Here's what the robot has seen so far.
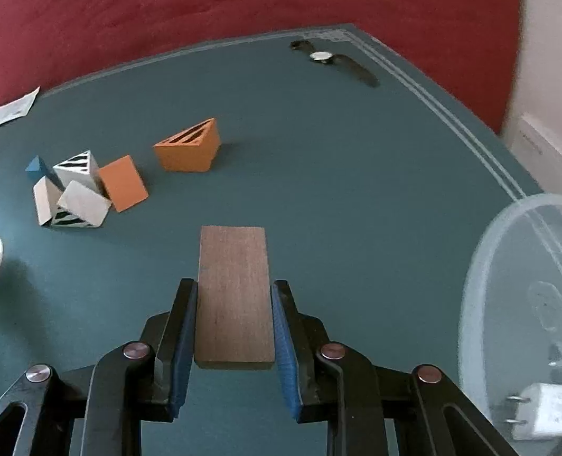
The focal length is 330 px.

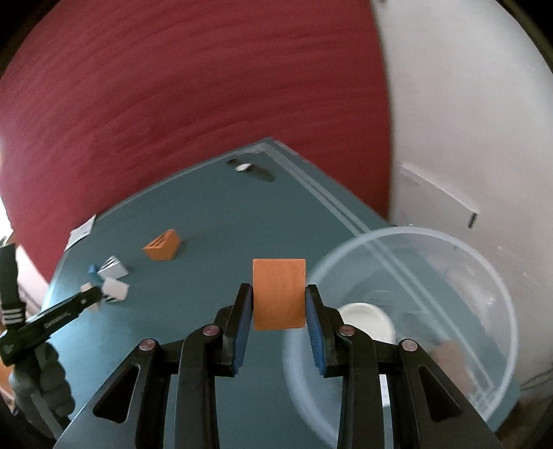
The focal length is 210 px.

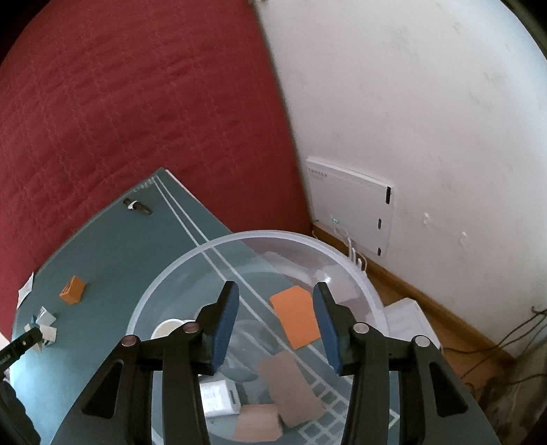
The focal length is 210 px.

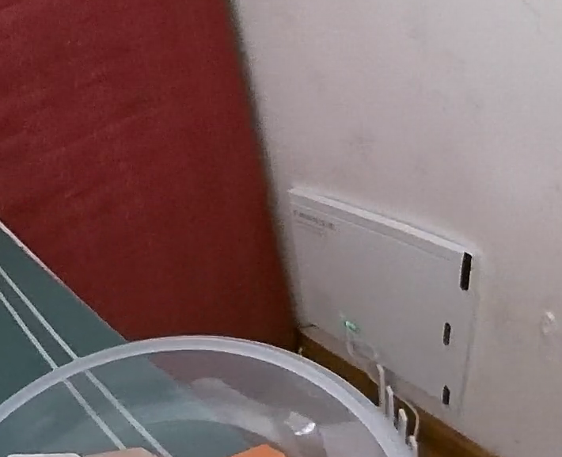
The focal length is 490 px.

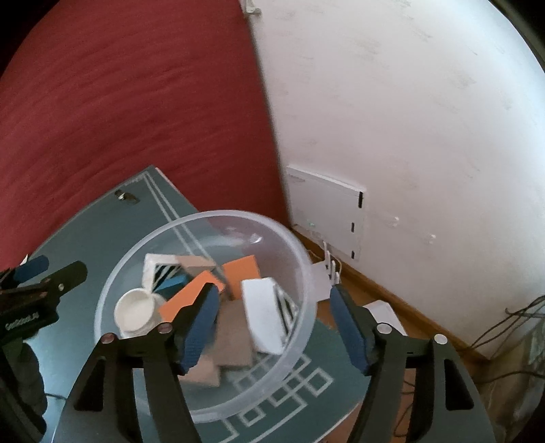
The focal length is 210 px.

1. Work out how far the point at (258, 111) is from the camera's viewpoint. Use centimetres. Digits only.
78.1
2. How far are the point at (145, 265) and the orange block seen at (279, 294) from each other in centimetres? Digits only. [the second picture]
28.1
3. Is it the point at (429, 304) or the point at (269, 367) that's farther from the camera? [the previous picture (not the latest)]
point at (429, 304)
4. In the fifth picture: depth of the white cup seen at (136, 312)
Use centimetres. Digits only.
16.1
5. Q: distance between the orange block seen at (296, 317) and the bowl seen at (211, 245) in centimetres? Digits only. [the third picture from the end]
11.6
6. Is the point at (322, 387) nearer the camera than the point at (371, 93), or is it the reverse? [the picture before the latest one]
point at (322, 387)
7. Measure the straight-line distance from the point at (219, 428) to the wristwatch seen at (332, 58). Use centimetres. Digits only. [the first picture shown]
42.5
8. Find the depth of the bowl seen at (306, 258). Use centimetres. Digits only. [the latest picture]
17.8
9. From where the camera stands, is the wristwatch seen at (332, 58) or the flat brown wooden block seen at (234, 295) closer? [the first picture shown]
flat brown wooden block
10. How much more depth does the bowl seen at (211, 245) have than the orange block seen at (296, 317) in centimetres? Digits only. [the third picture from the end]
5.3
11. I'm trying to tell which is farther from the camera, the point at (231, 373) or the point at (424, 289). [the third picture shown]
point at (424, 289)
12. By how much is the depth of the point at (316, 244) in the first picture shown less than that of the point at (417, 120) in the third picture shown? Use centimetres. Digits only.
20.2
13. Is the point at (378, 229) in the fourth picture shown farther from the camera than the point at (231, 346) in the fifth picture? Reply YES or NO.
YES
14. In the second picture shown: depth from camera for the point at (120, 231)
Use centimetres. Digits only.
40.1
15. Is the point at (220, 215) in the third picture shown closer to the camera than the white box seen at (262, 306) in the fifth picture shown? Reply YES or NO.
NO
